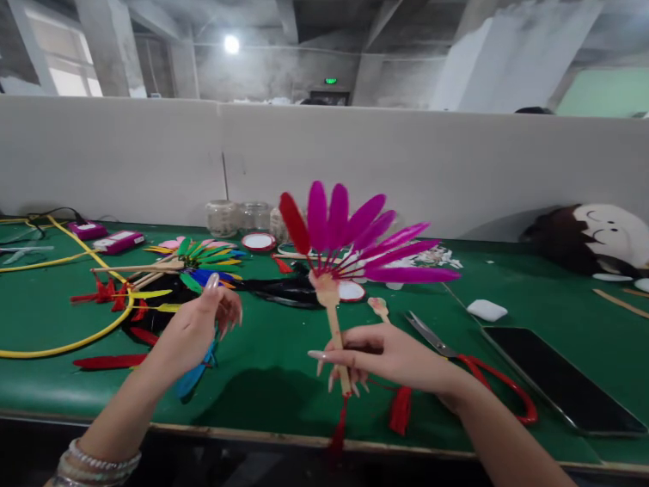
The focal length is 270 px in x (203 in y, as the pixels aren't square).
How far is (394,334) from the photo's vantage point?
256 mm

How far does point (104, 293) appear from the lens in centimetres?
40.5

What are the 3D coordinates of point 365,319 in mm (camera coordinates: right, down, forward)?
(60, 159, 439)

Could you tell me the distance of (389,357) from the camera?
0.244 meters

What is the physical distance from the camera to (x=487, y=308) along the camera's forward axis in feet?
1.630

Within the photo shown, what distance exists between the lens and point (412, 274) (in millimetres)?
266

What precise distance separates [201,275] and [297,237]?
327mm

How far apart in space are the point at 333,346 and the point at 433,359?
0.084m

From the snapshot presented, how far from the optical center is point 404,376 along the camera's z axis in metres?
0.236

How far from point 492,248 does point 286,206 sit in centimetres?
74.8

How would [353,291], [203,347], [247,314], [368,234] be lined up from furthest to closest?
[353,291]
[247,314]
[368,234]
[203,347]

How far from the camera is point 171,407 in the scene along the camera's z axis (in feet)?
0.842

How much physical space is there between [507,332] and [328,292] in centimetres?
34.7

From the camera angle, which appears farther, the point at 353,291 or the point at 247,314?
the point at 353,291

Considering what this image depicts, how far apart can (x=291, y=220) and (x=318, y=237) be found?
3.5 centimetres

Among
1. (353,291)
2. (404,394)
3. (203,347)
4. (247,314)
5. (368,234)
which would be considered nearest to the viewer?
(203,347)

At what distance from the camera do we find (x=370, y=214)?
274mm

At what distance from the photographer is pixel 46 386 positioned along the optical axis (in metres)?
0.282

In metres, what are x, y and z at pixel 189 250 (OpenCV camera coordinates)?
(-0.294, 0.020, 0.545)

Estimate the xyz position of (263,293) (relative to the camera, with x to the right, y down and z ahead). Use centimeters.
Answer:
(-11.0, 11.8, 47.1)

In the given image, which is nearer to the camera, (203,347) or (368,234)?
(203,347)

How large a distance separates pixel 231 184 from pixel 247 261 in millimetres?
281

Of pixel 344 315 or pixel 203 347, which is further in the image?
pixel 344 315
